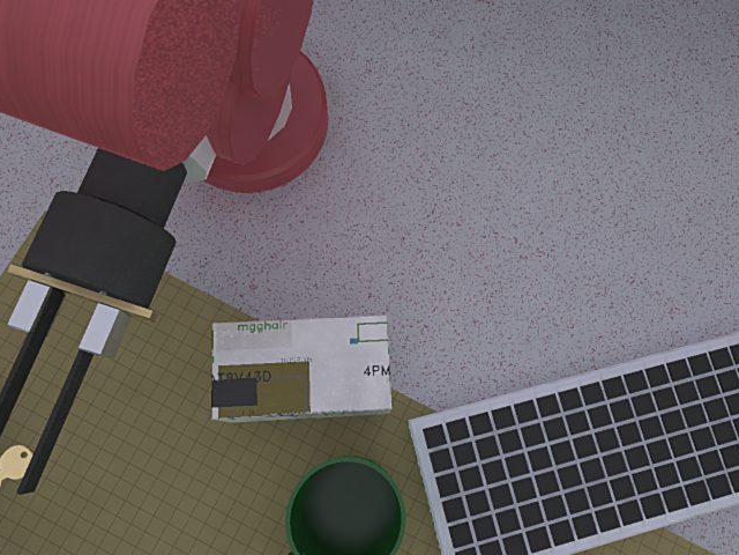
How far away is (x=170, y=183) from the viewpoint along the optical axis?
1.506ft

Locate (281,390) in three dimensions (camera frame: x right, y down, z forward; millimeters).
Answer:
(-62, 79, 494)

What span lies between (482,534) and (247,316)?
0.256m

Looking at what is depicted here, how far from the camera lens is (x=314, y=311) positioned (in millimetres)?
588

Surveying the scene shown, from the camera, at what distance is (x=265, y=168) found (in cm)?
58.0

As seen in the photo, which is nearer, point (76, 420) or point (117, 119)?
point (117, 119)

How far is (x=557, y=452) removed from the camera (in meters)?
0.541

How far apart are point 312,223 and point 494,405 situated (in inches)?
8.59

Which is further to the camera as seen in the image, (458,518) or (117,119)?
(458,518)

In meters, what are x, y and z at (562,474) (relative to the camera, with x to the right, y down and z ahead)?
(0.152, 0.155, 0.537)

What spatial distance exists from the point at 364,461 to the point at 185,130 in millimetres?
243

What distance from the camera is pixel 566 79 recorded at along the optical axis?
2.099 feet

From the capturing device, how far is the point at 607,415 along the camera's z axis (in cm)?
54.8

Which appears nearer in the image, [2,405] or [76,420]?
[2,405]

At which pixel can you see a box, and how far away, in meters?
(300, 369), 0.498 meters

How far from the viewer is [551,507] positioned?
0.531 meters

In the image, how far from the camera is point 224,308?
58.6 centimetres

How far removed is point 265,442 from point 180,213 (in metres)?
0.208

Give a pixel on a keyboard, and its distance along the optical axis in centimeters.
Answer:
(637, 444), 54.5 centimeters

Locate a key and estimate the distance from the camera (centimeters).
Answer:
(8,468), 42.4 centimeters
